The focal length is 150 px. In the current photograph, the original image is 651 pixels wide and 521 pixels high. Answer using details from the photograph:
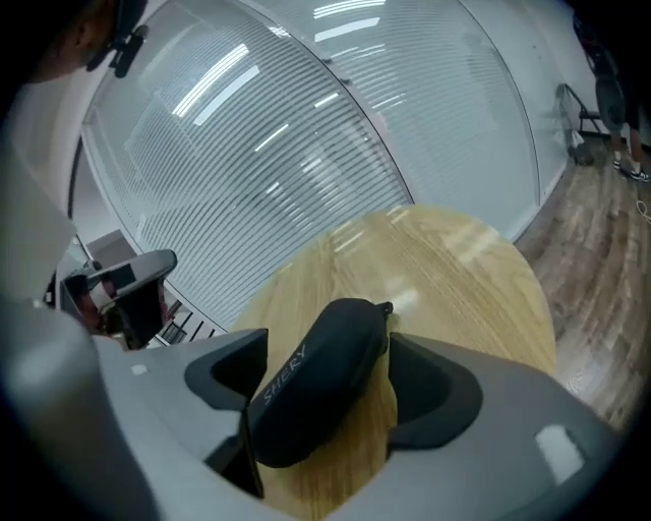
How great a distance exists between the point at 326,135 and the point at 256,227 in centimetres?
38.2

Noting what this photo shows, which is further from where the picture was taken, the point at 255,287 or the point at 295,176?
the point at 255,287

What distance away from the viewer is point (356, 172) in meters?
0.45

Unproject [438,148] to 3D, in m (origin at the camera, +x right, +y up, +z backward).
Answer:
(0.406, 0.399, -0.410)

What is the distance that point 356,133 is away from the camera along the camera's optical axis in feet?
1.31

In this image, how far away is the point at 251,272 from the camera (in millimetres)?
593

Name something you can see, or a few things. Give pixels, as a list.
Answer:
- case (310, 392)

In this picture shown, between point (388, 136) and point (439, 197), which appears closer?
point (388, 136)

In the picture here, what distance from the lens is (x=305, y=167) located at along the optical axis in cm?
44.1

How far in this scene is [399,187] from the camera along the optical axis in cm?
47.7

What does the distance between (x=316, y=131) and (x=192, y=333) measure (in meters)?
2.26

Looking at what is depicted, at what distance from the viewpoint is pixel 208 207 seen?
47.0cm

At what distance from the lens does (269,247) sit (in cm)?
55.1

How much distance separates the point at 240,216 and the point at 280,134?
30.2 centimetres

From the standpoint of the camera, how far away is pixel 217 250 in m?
0.54

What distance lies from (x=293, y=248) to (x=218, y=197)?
33.3 cm

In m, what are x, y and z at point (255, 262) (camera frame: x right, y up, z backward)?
(-0.278, -0.014, -0.574)
